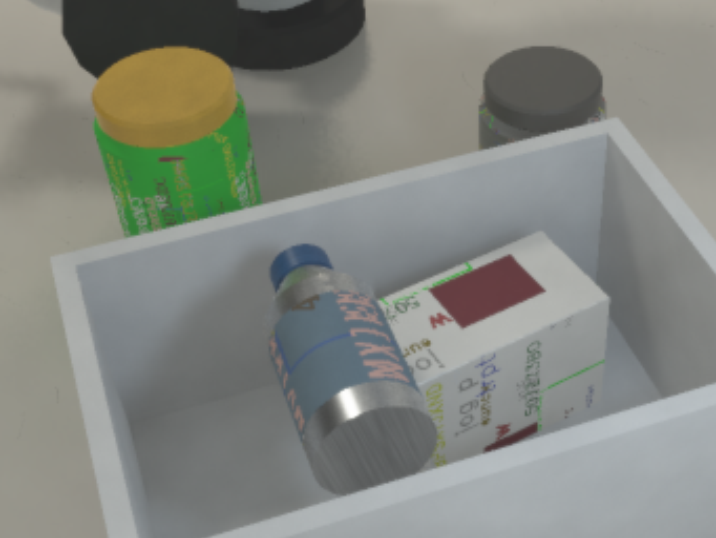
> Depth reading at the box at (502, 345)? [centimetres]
About 59.1 cm from the camera.
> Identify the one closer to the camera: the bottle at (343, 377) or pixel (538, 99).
The bottle at (343, 377), it seems.
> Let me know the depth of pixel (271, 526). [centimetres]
47.7 cm, roughly.
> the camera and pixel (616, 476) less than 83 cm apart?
yes
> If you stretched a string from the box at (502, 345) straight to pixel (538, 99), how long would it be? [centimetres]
They're about 17.6 cm apart.
